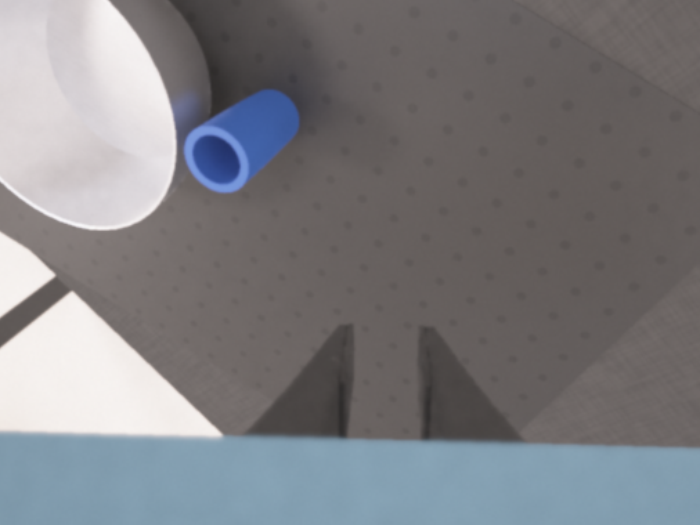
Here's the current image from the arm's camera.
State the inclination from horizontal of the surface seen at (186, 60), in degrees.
roughly 77 degrees
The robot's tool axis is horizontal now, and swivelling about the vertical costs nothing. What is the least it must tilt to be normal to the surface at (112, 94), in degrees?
roughly 90 degrees
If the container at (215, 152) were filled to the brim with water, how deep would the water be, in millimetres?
roughly 62 mm
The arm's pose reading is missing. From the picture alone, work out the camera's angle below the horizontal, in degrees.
roughly 51 degrees
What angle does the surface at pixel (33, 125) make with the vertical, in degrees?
roughly 19 degrees
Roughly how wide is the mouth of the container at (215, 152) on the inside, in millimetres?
roughly 27 mm
